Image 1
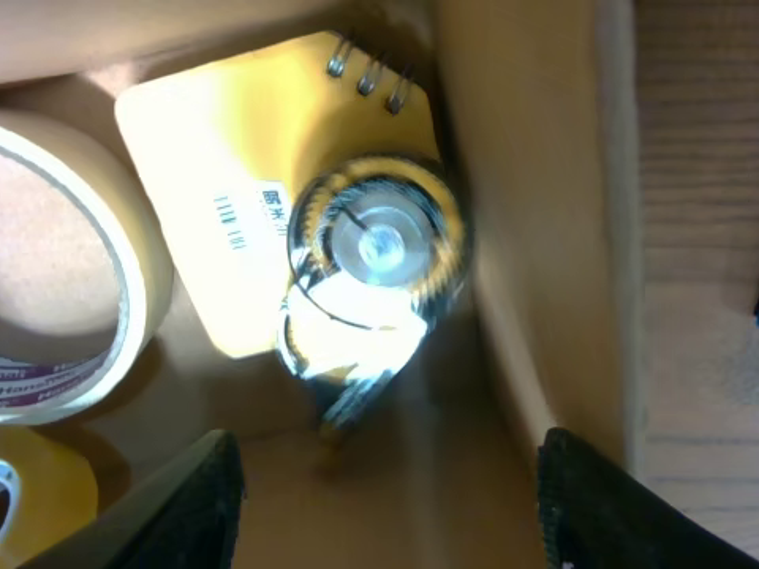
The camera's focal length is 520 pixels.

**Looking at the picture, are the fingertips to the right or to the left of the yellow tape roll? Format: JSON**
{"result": "right"}

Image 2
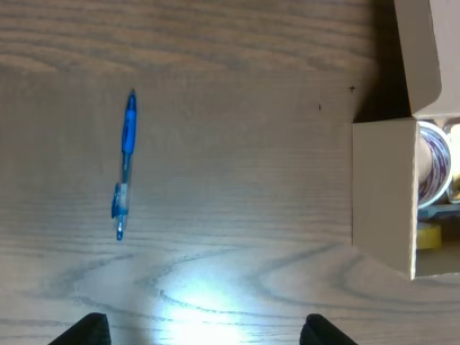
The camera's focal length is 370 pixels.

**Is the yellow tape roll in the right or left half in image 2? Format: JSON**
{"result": "right"}

